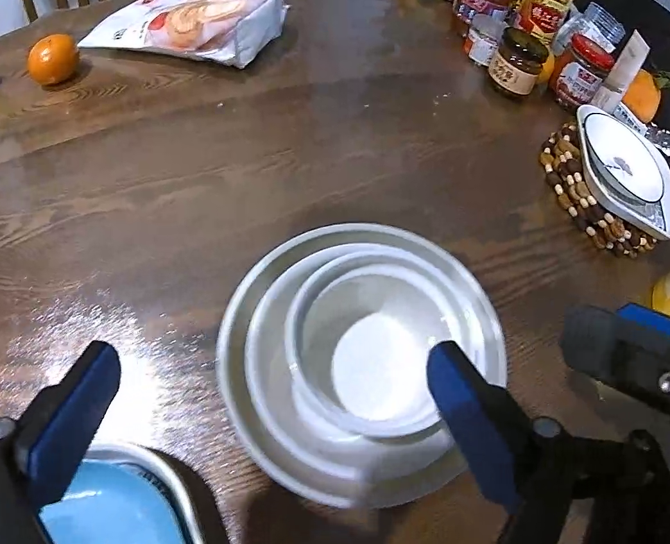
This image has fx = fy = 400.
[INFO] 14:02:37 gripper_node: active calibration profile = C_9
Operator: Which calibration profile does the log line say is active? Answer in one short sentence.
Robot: The active calibration profile is C_9.
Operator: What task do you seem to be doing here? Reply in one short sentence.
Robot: I seem to be nesting or stacking dishes on a table.
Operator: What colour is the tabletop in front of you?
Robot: Dark brown
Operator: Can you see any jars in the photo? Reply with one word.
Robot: Yes
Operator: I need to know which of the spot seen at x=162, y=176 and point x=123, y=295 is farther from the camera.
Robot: The spot seen at x=162, y=176.
